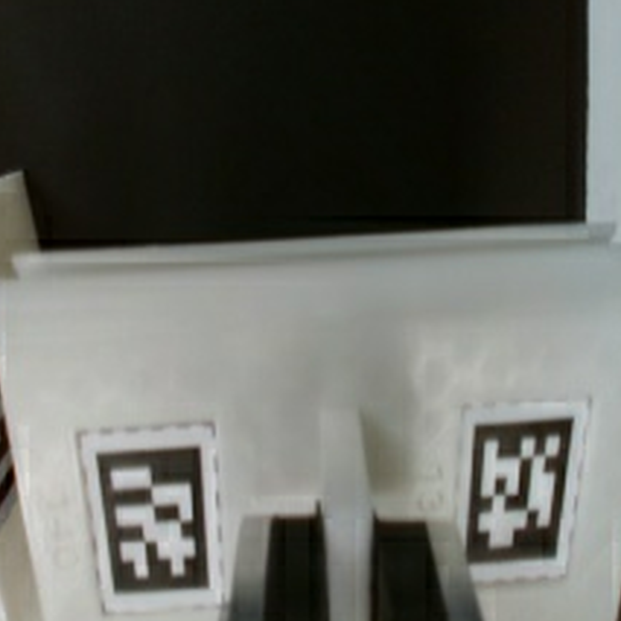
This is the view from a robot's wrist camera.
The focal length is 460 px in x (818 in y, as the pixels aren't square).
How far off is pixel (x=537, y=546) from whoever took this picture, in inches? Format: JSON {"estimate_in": 5}
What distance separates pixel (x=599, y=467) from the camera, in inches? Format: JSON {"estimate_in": 5}
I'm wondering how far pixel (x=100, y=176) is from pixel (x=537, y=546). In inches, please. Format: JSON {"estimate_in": 5}
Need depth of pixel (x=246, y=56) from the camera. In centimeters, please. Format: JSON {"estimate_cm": 13}
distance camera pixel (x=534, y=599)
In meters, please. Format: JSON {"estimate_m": 0.13}
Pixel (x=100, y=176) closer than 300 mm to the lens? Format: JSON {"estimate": true}
